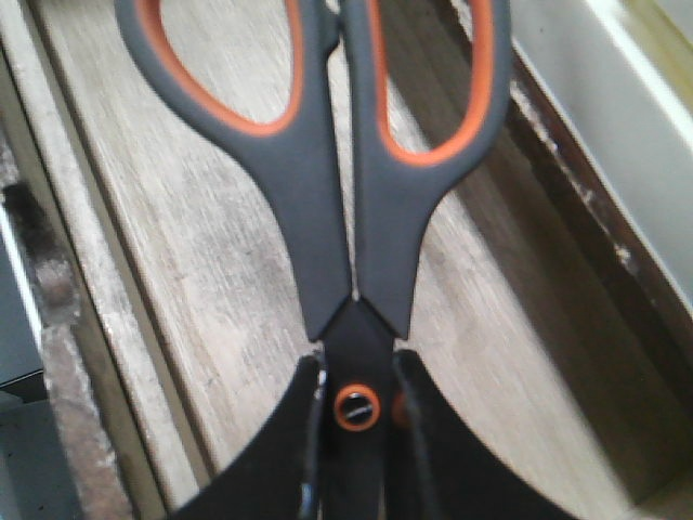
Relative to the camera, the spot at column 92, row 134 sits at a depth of 0.222 m.
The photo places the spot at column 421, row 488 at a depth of 0.068 m.
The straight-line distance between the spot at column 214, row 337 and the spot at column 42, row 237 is 0.072 m.
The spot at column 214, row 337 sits 0.201 m from the camera.
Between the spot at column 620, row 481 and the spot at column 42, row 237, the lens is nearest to the spot at column 42, row 237.
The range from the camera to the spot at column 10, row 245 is 0.149 m.
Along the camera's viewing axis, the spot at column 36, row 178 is 0.157 m out.
